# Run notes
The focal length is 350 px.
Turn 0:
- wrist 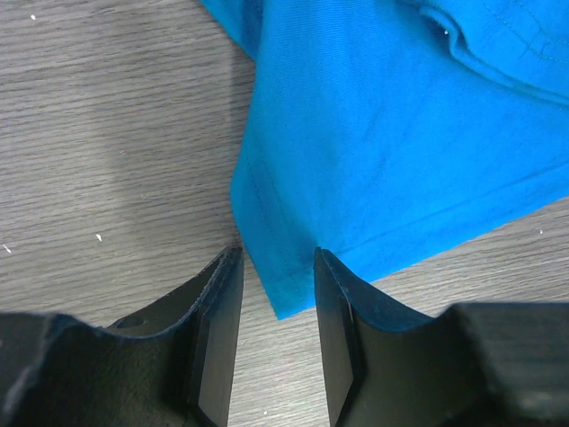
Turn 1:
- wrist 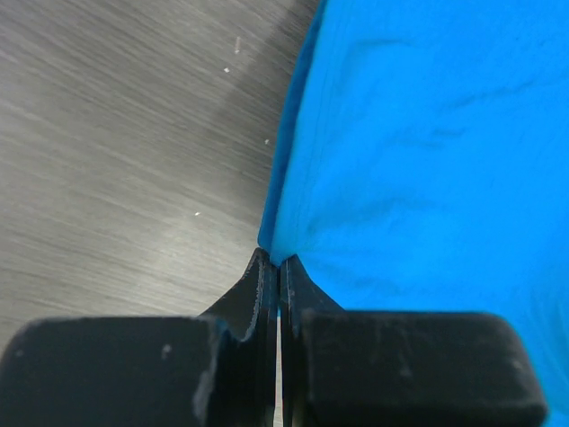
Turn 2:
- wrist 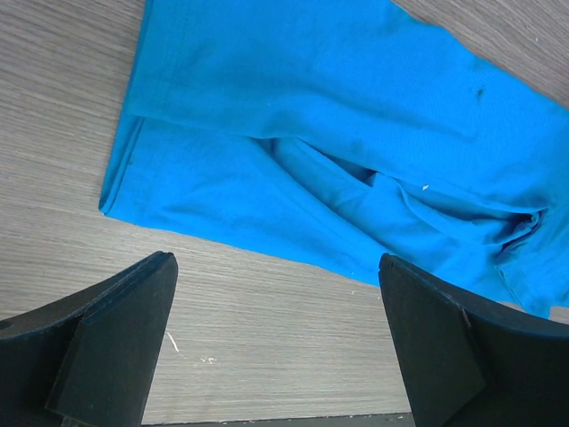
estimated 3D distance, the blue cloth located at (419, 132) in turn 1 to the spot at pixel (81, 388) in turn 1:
0.306m
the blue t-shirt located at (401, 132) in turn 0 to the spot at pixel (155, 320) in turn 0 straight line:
0.114m
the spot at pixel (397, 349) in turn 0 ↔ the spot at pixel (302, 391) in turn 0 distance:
0.160m
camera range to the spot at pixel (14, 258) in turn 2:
0.225m
